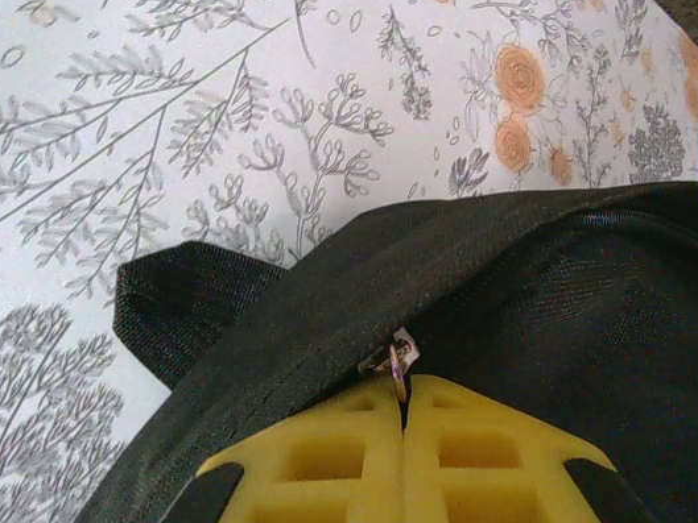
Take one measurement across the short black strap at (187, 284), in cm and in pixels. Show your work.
True size ≈ 4.2 cm
Endpoints: (128, 347), (223, 248)
Size in the image = √((223 − 128)² + (347 − 248)²) = 137 px
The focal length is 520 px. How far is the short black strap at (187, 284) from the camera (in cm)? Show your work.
Distance from the camera = focal length × true size ÷ size in the image = 520 × 4.2 ÷ 137 = 15.9 cm
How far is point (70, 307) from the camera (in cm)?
15.4
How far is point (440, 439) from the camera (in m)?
0.069
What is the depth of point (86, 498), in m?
0.150
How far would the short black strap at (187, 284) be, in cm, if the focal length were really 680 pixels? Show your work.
Distance from the camera = focal length × true size ÷ size in the image = 680 × 4.2 ÷ 137 = 20.8 cm
